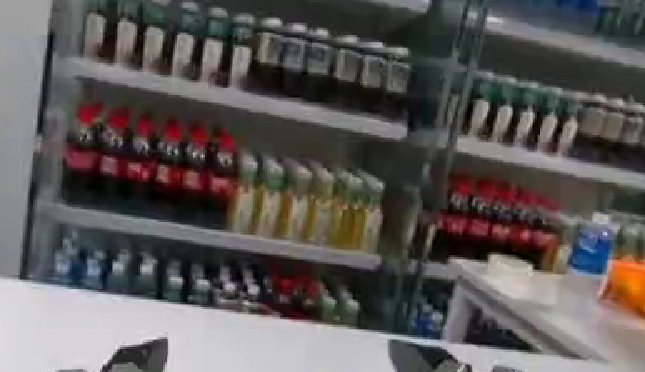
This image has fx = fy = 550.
Q: For the spot at 560,331 and the spot at 435,34, whose distance to the camera is larger?
A: the spot at 435,34
Q: farther from camera: the spot at 485,241 than the spot at 247,192? Answer yes or no.
A: yes
Q: how about the spot at 140,169, is it farther than 320 cm from the camera
Answer yes or no.
A: no
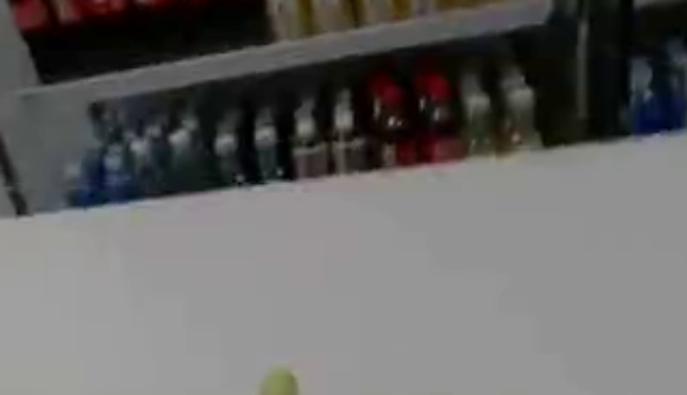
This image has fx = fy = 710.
Q: For the spot at 587,140 and the spot at 627,247, whose distance to the camera is larger?
A: the spot at 587,140
Q: farther from camera: the spot at 250,273 than the spot at 640,106? Answer yes or no.
A: no
Q: how about the spot at 93,162, is it farther than 290 cm from the camera
Answer yes or no.
A: no
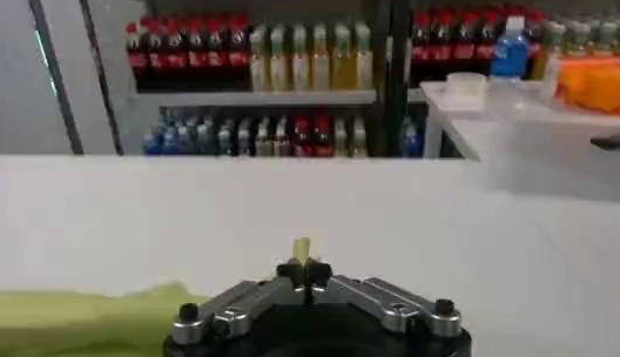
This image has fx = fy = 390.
Q: For the spot at 601,241 and the spot at 107,106, whose distance to the camera is larger?
A: the spot at 107,106
Q: farther from camera: the spot at 422,282 than the spot at 193,47? Answer yes or no.
A: no
Q: how about the spot at 514,182, is it farther than 40 cm from the camera
Answer yes or no.
A: yes
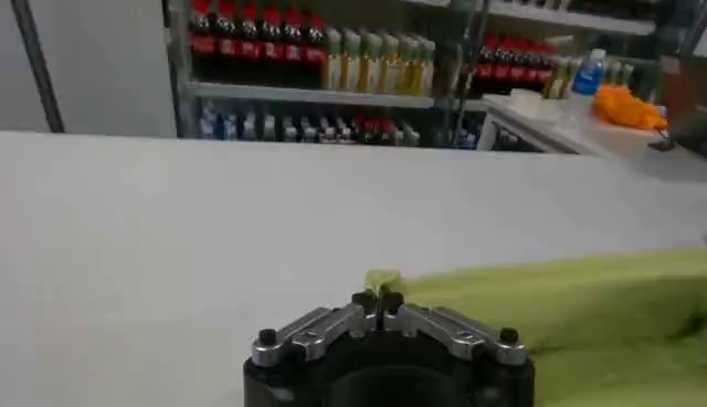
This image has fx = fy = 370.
Q: For the spot at 222,304 and the spot at 265,75, whose distance to the camera is larger?
A: the spot at 265,75
Q: farther from camera: the spot at 84,201 than the spot at 614,143? Answer yes or no.
A: no
Q: how about the spot at 261,254, is it farther than 64 cm from the camera
Answer yes or no.
A: no
